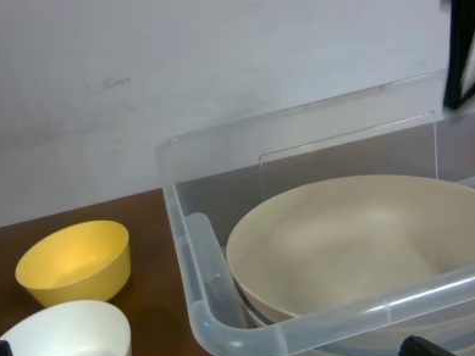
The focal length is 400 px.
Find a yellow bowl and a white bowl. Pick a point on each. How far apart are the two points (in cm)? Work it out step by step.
Yellow bowl: at (76, 263), depth ≈ 44.8 cm
White bowl: at (70, 343), depth ≈ 33.9 cm
Offset across the image ≈ 6.5 cm
Depth offset = 44.8 − 33.9 = 10.9 cm
Total distance = √(offset across the image² + depth offset²) = √(6.5² + 10.9²) = 12.7 cm
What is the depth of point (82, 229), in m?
0.452
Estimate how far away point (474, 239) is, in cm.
29.8
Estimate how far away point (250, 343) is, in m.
0.158
